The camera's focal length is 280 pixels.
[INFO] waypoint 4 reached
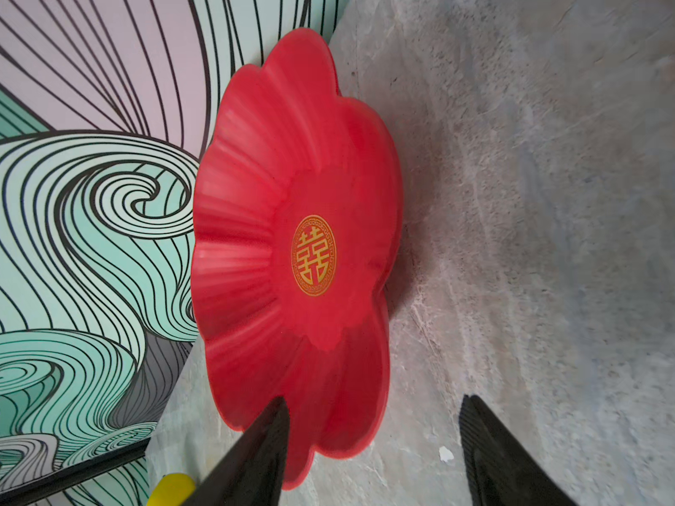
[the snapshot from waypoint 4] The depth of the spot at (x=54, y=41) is 7.7 inches.
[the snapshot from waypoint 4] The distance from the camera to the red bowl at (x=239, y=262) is 10.8 inches.
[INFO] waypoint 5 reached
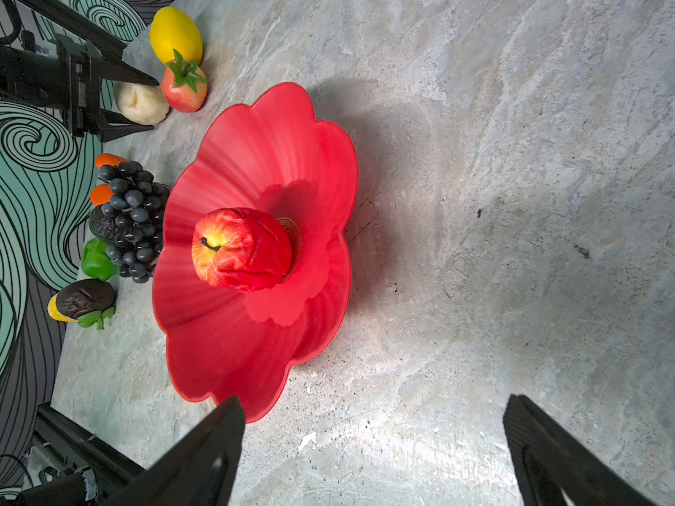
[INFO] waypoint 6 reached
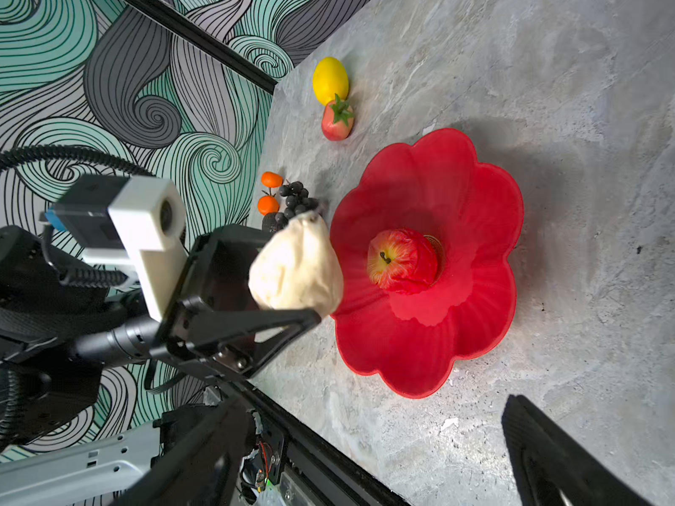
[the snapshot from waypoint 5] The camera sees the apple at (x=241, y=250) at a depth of 8.7 inches.
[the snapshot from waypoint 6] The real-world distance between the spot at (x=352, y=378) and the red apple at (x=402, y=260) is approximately 7.2 inches.
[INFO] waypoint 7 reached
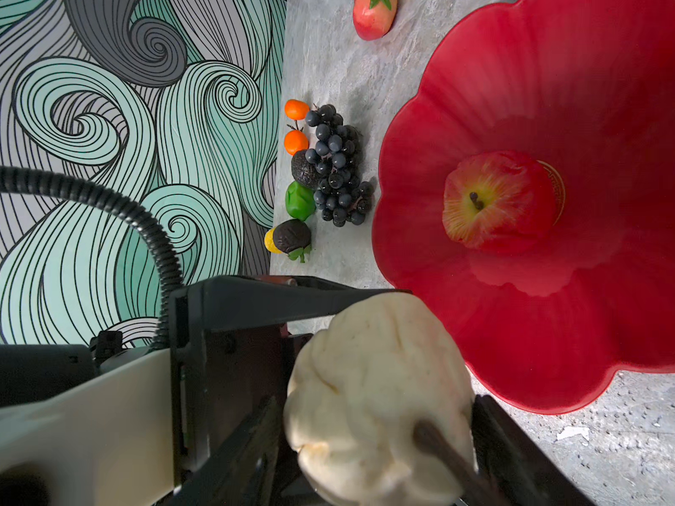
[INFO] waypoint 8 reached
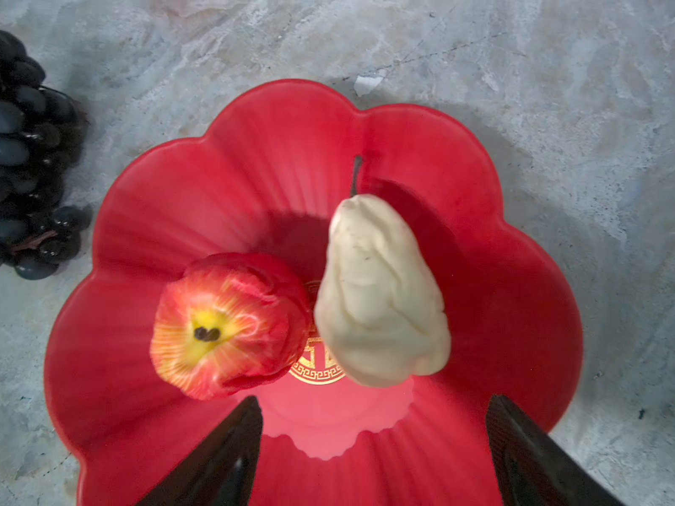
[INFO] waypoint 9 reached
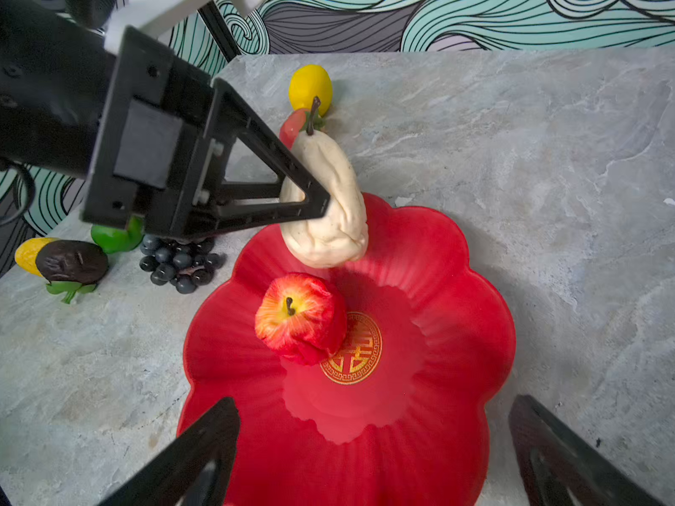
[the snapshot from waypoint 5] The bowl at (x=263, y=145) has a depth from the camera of 11.5 inches.
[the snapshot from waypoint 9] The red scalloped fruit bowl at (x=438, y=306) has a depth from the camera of 9.2 inches.
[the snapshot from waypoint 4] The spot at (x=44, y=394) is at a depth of 18.3 inches.
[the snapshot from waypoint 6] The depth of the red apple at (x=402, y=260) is 10.7 inches.
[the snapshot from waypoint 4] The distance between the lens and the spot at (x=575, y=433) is 4.3 inches.
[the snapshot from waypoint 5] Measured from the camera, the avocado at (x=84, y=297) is 17.9 inches away.
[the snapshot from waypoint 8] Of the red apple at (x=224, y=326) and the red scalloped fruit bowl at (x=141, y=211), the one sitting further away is the red scalloped fruit bowl.
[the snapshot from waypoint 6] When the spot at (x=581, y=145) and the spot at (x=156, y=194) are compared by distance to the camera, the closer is the spot at (x=156, y=194).
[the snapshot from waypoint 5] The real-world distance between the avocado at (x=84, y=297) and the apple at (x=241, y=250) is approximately 14.8 inches.
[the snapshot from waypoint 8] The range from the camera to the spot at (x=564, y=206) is 6.4 inches.
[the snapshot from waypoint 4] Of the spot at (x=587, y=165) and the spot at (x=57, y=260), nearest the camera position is the spot at (x=587, y=165).
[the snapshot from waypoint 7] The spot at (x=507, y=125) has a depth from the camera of 8.6 inches.
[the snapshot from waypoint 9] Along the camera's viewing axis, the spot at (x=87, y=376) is 13.4 inches out.
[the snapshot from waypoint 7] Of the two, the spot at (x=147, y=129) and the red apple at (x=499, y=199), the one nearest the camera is the red apple at (x=499, y=199).
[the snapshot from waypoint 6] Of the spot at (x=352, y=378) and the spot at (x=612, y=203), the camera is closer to the spot at (x=612, y=203).
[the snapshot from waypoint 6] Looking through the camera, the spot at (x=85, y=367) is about 10.0 inches away.
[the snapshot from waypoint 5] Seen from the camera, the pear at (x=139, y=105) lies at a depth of 18.0 inches.
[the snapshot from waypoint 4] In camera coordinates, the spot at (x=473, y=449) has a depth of 3.1 inches.
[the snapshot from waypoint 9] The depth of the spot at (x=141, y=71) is 4.4 inches.
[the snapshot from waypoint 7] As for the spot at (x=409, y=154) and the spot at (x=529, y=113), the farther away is the spot at (x=409, y=154).
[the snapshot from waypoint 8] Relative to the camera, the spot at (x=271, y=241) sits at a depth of 7.7 inches.
